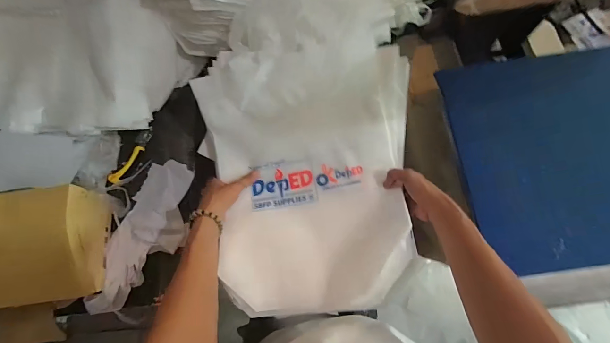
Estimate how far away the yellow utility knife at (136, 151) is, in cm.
66.2
